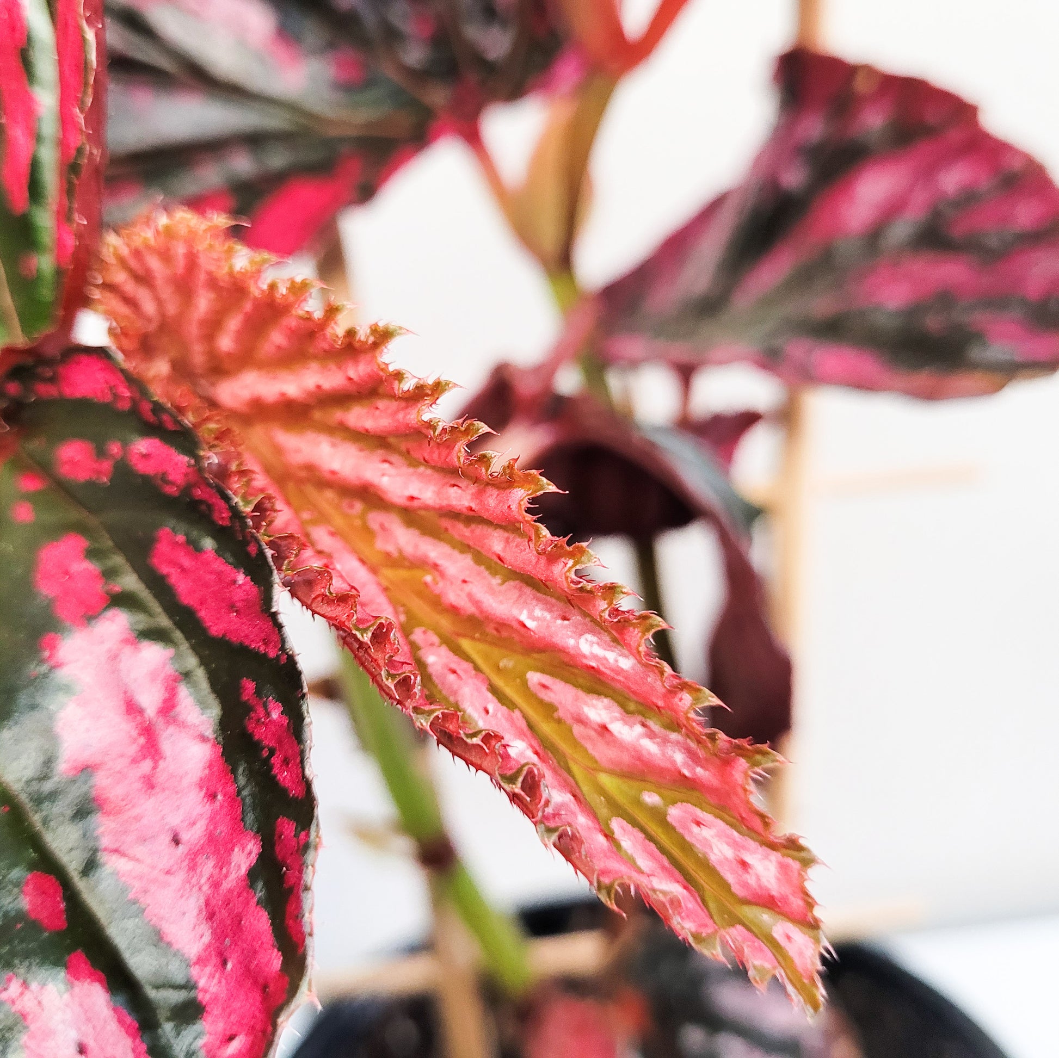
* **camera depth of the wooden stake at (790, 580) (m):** 0.236
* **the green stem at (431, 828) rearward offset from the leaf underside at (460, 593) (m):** 0.089
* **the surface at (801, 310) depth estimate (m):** 0.167
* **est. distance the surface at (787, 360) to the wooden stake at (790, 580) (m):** 0.082
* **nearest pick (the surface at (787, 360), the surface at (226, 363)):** surface at (226, 363)
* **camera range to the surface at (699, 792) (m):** 0.094
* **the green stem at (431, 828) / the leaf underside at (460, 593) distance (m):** 0.098
